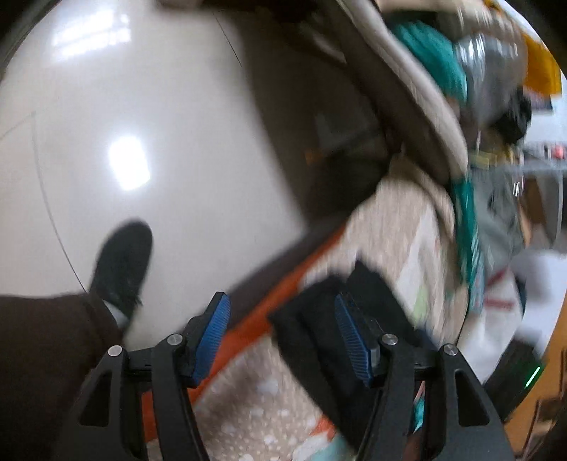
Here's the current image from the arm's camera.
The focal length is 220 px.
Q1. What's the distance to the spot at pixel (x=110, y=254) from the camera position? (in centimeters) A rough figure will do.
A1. 28 cm

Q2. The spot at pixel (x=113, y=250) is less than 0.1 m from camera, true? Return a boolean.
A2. false

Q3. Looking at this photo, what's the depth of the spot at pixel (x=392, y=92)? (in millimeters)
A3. 314 mm

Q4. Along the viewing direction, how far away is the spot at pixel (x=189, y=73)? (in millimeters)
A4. 399 mm

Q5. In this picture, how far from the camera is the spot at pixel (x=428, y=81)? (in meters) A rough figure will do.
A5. 0.27 m

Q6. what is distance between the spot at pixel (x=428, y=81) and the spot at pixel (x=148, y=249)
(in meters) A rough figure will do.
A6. 0.62 m

